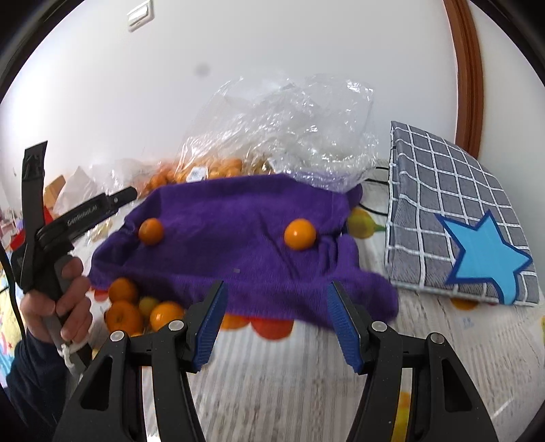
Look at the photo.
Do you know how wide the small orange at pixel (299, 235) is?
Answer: The small orange at pixel (299, 235) is roughly 3.4 cm across.
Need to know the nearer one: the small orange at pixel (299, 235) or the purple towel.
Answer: From the camera's viewpoint, the closer of the small orange at pixel (299, 235) and the purple towel is the small orange.
